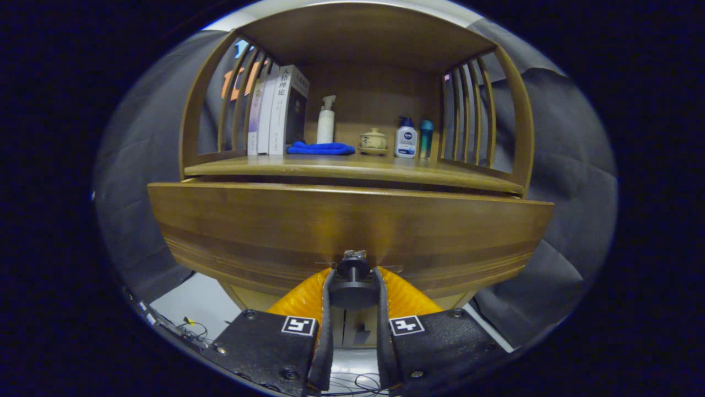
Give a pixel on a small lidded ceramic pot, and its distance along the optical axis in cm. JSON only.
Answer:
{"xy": [373, 140], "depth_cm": 42.9}

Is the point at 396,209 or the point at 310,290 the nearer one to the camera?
the point at 310,290

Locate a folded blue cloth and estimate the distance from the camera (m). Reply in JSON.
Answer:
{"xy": [320, 148], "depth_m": 0.380}

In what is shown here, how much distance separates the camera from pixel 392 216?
135 mm

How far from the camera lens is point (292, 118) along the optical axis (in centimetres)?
37.9

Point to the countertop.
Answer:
(352, 168)

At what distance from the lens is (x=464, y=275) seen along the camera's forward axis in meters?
0.162

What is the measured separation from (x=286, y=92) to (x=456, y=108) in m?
0.444

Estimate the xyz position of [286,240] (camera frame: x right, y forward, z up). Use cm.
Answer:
(-6.1, 14.0, -3.9)

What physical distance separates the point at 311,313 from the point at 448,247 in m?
0.134

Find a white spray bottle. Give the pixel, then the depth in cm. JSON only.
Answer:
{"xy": [326, 121], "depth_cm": 43.6}

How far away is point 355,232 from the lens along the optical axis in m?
0.138

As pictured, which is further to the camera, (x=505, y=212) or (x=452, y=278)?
(x=452, y=278)

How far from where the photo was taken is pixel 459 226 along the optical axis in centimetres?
14.0

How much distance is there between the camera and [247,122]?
1.067ft

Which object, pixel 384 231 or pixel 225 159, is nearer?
pixel 384 231

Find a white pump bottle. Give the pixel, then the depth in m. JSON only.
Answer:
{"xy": [406, 139], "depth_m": 0.464}

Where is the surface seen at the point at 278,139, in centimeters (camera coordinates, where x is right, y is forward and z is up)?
(-17.6, 34.7, 15.9)

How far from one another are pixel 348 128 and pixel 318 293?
0.501 m

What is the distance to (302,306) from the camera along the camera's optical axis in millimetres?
82

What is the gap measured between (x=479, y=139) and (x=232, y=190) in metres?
0.447

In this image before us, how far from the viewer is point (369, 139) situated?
429mm
